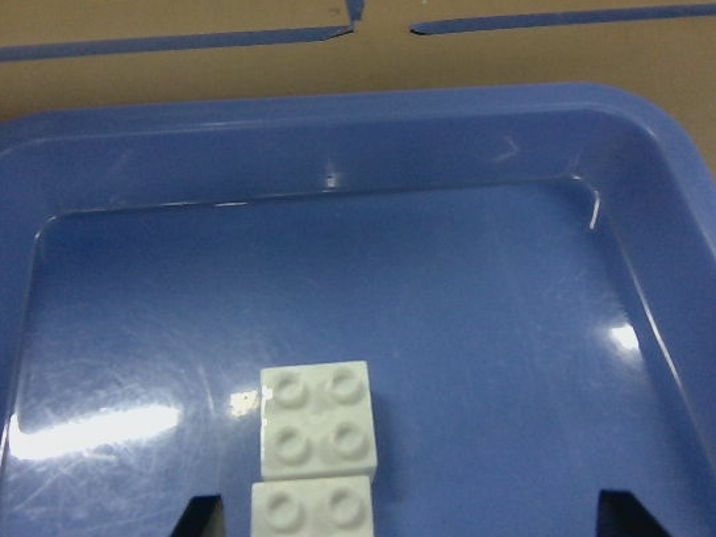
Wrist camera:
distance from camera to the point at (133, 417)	20.0 cm
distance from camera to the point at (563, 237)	24.1 cm
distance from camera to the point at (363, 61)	30.0 cm
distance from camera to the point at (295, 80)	29.0 cm
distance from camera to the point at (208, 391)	20.6 cm
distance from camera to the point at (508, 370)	21.5 cm
